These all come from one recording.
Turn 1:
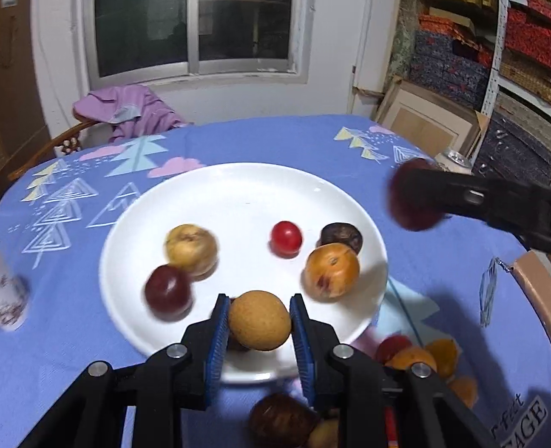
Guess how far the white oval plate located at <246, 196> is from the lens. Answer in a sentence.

The white oval plate located at <246, 196> sits 31.0 cm from the camera.

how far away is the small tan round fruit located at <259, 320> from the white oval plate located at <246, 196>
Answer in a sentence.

The segment joining the white oval plate located at <246, 196> and the small tan round fruit located at <259, 320> has a length of 22.3 cm.

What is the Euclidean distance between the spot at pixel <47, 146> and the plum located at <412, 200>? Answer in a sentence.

Taking depth into account, the spot at pixel <47, 146> and the plum located at <412, 200> are 109.1 cm apart.

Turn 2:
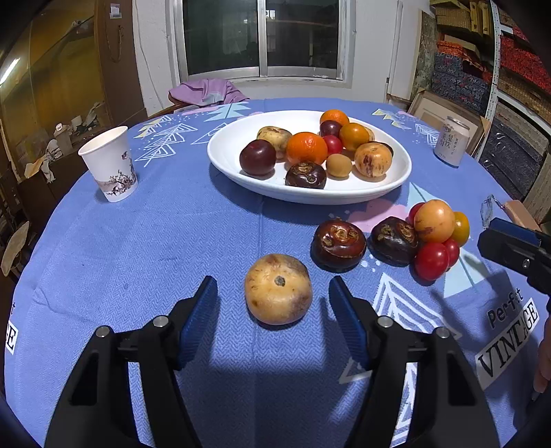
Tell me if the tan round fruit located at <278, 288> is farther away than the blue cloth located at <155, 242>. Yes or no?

no

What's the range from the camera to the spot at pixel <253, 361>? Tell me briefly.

The depth of the spot at pixel <253, 361> is 10.9 cm.

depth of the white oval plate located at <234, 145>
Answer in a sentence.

Judging by eye, the white oval plate located at <234, 145> is 27.6 cm from the camera.

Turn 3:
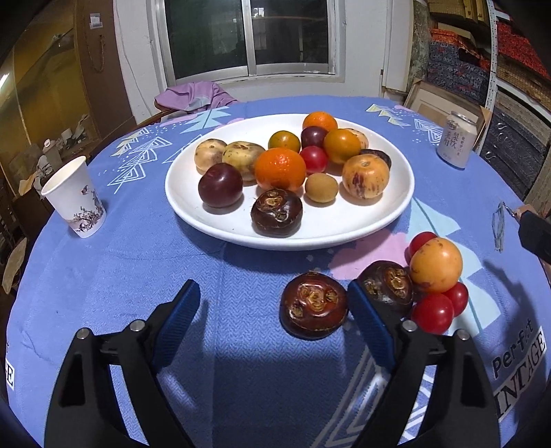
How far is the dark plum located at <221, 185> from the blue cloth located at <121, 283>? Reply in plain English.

Straight-line distance, the dark plum located at <221, 185> to the blue cloth located at <121, 283>: 12.4 cm.

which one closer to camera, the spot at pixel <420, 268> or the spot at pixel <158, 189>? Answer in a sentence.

The nearer to the camera, of the spot at pixel <420, 268> and the spot at pixel <158, 189>, is the spot at pixel <420, 268>.

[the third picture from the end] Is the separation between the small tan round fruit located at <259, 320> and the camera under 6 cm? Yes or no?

no

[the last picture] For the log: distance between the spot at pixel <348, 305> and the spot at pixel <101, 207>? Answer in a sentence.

In the real scene, the spot at pixel <348, 305> and the spot at pixel <101, 207> are separated by 28.4 cm, point to point.

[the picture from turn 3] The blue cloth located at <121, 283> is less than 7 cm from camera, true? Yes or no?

no

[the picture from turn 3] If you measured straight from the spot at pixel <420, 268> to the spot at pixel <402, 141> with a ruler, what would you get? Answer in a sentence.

The direct distance between the spot at pixel <420, 268> and the spot at pixel <402, 141> works out to 29.6 cm.

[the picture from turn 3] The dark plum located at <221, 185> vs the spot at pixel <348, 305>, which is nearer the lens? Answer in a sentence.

Looking at the dark plum located at <221, 185> and the spot at pixel <348, 305>, what sits nearer the lens is the spot at pixel <348, 305>.

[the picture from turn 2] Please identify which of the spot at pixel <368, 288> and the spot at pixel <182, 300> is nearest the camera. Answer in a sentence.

Comparing how far the spot at pixel <368, 288> and the spot at pixel <182, 300> are from the camera, the nearer is the spot at pixel <182, 300>.

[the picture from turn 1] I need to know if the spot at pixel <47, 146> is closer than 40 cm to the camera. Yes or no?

no

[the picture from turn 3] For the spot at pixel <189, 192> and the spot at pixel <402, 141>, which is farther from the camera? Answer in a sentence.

Comparing the spot at pixel <402, 141> and the spot at pixel <189, 192>, the more distant object is the spot at pixel <402, 141>.

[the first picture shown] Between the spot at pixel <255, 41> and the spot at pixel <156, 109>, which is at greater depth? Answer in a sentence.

Checking the spot at pixel <255, 41> against the spot at pixel <156, 109>, the farther from the camera turns out to be the spot at pixel <255, 41>.

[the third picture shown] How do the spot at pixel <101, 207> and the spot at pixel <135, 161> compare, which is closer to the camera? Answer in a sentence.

Checking the spot at pixel <101, 207> against the spot at pixel <135, 161>, the one with less depth is the spot at pixel <101, 207>.

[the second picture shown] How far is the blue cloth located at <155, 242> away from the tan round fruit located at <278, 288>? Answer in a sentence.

The distance of the blue cloth located at <155, 242> from the tan round fruit located at <278, 288> is about 12.8 cm.

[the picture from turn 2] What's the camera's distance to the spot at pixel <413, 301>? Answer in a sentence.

From the lens, the spot at pixel <413, 301> is about 13.0 cm away.

